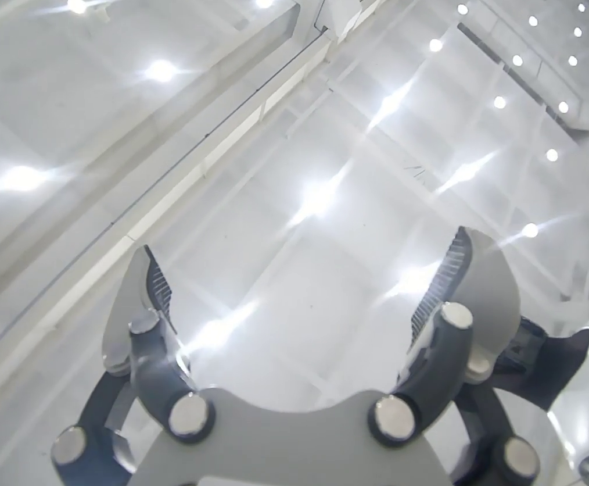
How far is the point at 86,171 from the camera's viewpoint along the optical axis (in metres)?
3.445

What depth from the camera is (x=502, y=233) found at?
4391 mm

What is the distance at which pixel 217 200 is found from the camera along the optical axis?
13.775 feet

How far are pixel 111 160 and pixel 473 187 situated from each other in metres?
5.444

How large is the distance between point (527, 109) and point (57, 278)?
7854 mm

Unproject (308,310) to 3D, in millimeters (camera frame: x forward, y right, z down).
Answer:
(4014, 256, 950)

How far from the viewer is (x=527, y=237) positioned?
174.53 inches

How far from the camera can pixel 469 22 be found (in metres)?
5.064

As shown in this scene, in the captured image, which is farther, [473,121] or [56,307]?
[473,121]

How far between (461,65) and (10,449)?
891.8 cm

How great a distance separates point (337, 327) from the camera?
157.31 inches

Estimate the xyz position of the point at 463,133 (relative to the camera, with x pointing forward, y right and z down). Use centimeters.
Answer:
(467.7, 290.9, -185.5)

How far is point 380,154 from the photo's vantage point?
14.696 ft

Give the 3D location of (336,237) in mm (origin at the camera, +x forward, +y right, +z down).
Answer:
(4217, 689, -79)

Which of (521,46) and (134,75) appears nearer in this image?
(134,75)

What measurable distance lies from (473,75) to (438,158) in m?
1.915

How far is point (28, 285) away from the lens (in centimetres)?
317.0

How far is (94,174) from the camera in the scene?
348.6 centimetres

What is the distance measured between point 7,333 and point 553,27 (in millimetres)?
10412

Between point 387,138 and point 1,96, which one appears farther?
point 387,138

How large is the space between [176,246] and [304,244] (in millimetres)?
1890
